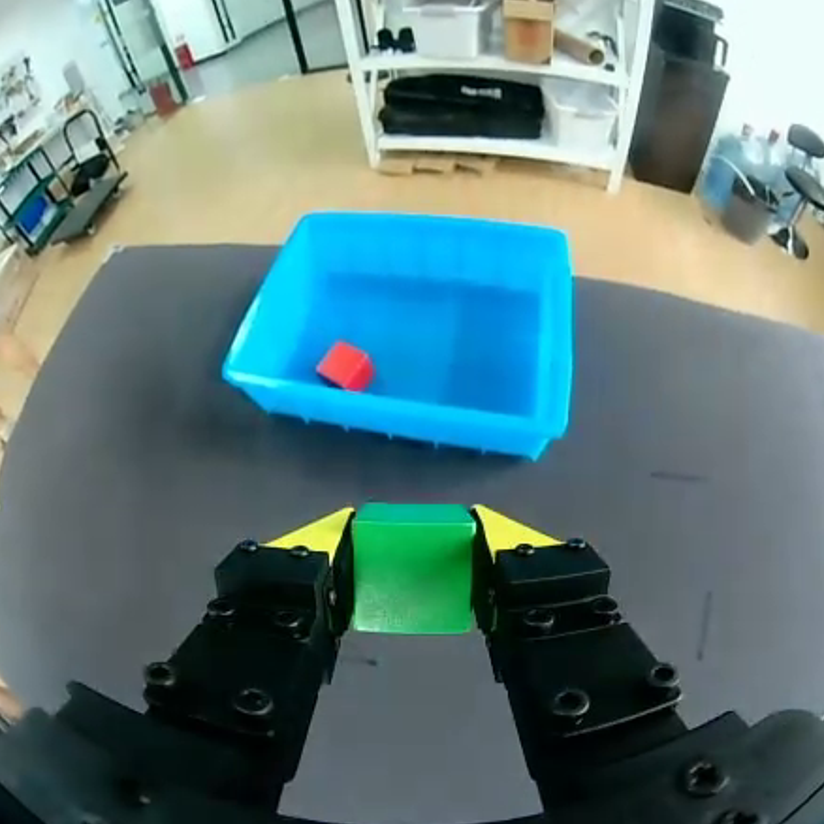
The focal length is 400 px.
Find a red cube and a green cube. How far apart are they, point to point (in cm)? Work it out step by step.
Red cube: pixel (343, 365), depth ≈ 29.1 cm
Green cube: pixel (411, 569), depth ≈ 9.7 cm
Gap across the image ≈ 8.1 cm
Depth gap = 29.1 - 9.7 = 19.4 cm
Distance = √(gap across the image² + depth gap²) = √(8.1² + 19.4²) = 21.0 cm
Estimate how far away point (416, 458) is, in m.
0.285
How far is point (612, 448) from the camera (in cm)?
27.3
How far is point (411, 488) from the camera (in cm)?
27.4
